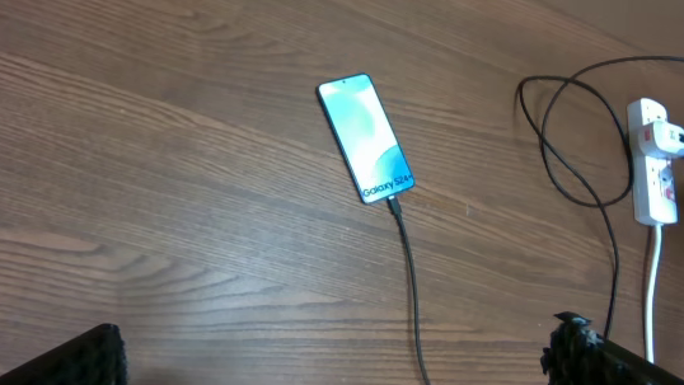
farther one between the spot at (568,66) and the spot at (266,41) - The spot at (568,66).
